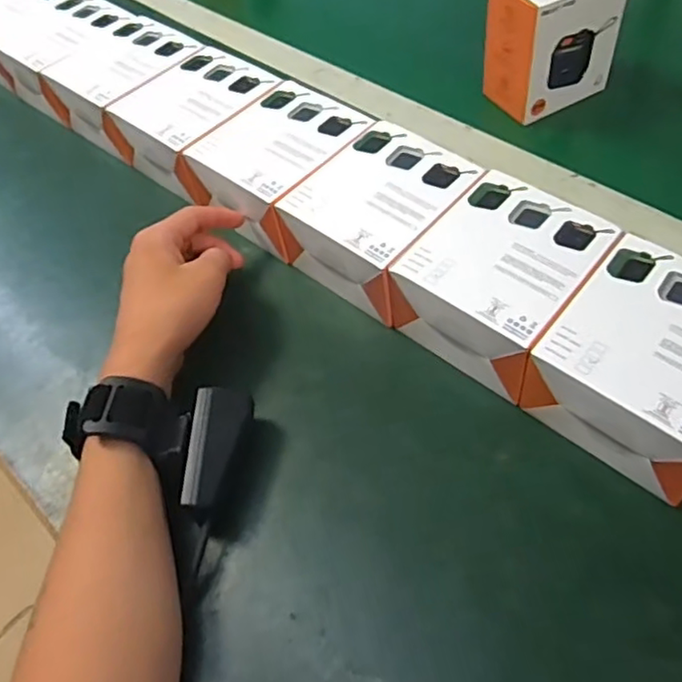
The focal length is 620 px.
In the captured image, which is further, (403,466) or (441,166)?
(441,166)

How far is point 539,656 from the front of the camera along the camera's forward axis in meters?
0.307

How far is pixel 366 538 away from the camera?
13.67 inches

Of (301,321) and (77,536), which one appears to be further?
(301,321)

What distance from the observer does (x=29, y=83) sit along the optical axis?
0.577 m

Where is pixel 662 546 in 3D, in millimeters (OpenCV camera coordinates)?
(167, 106, 322)

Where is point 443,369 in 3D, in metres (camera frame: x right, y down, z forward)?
(0.067, 0.018, 0.398)

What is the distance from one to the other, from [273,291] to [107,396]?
0.149 m

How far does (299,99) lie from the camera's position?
473 millimetres

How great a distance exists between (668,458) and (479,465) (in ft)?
0.331

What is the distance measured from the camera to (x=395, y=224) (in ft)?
1.276

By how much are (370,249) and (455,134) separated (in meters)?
0.210

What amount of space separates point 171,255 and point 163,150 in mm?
131

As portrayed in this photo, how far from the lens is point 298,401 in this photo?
396 millimetres

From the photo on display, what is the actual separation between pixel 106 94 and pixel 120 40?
3.28 inches

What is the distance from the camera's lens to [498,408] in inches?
14.93

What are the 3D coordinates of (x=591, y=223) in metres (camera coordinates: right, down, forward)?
(0.155, -0.073, 0.367)

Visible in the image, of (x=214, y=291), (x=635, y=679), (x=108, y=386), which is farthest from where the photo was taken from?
(x=214, y=291)

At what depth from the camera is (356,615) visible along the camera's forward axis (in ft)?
1.074

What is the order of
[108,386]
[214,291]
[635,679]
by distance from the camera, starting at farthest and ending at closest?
1. [214,291]
2. [108,386]
3. [635,679]

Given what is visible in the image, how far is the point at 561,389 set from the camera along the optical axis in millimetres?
329

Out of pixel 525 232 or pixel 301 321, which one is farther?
pixel 301 321

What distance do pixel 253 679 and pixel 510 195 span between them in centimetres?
30.5
